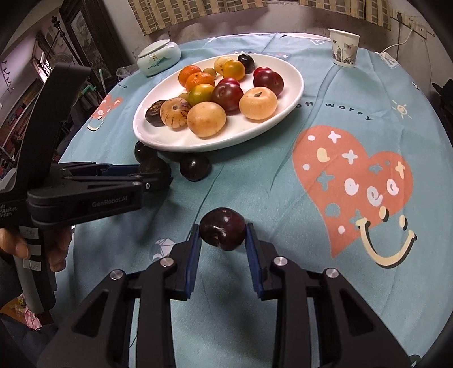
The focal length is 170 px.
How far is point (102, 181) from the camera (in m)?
0.096
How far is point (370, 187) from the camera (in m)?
0.127
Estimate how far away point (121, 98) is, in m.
0.382
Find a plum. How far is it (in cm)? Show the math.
Pixel: (223, 228)
Edges: (215, 246), (230, 209)
Apparent size = sqrt((230 - 215)^2 + (246 - 209)^2) = 40 px
Physical size ≈ 2.9 cm
Distance = focal length * physical size / apparent size = 170 * 2.9 / 40 = 12.3 cm
